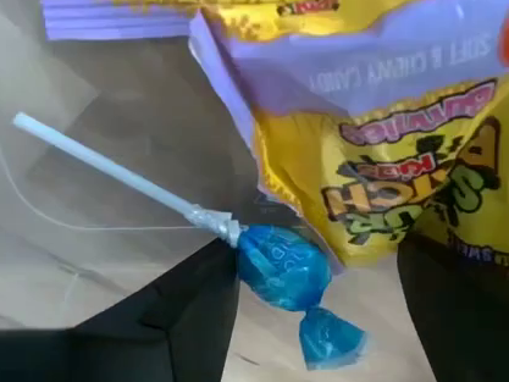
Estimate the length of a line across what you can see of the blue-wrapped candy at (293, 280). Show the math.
Physical span: about 4.4 cm
Edges: (252, 225), (353, 362)
Span in the image = sqrt((353 - 252)^2 + (362 - 225)^2) = 170 px
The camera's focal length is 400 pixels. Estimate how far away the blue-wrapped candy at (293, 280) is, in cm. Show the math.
Distance = focal length * physical span / span in the image = 400 * 4.4 / 170 = 10.4 cm
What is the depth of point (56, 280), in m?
0.112
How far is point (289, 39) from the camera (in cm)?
6.6
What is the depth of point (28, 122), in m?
0.084
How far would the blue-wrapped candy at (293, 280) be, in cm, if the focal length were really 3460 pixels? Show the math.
Distance = focal length * physical span / span in the image = 3460 * 4.4 / 170 = 89.6 cm
